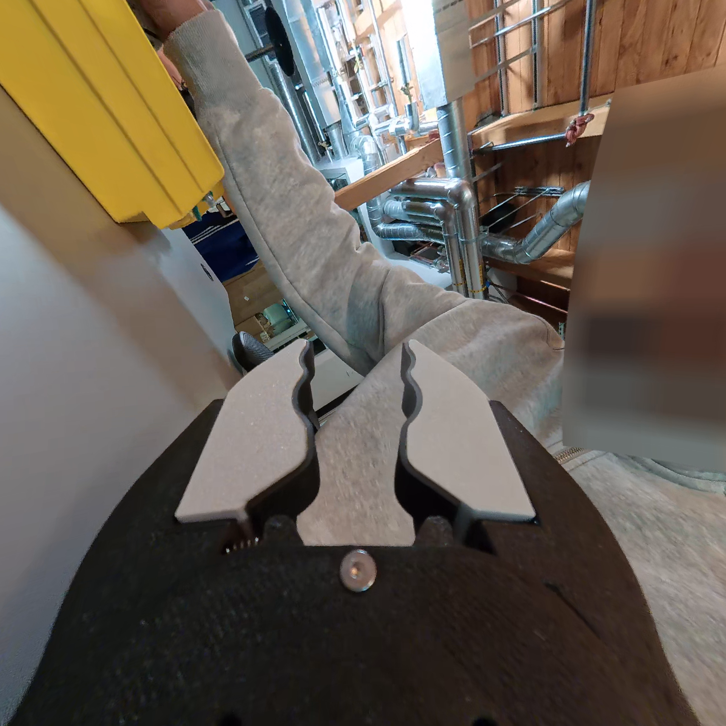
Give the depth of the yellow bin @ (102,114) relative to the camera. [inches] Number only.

9.1

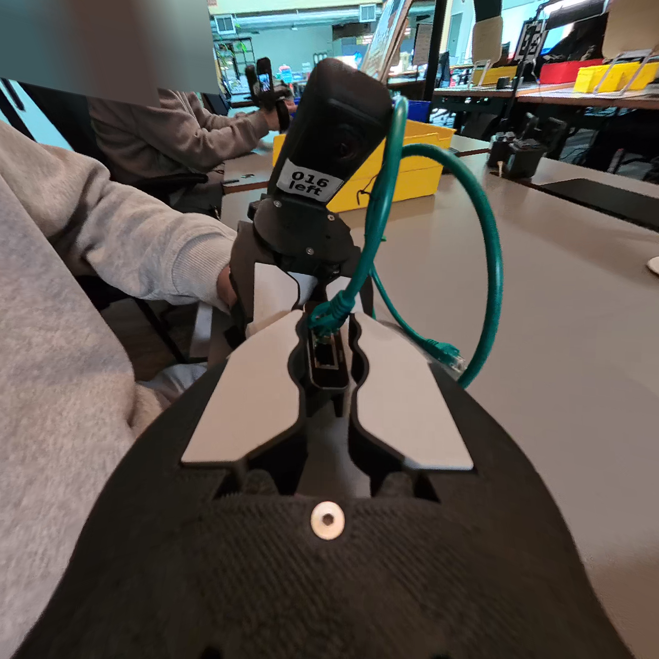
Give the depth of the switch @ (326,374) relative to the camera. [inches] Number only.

5.5

